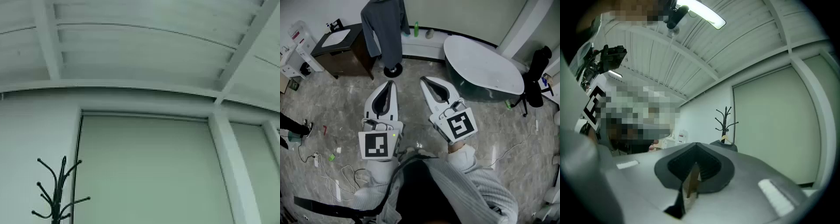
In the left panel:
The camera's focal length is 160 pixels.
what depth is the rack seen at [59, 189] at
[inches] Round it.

35 inches.

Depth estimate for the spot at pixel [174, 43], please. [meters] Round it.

1.82 meters.

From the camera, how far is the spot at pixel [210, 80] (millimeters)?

2210 millimeters.

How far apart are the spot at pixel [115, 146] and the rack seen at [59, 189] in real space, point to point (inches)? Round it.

35 inches.

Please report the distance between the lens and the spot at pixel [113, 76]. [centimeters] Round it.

192 centimeters.

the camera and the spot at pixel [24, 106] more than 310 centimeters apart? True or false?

False.

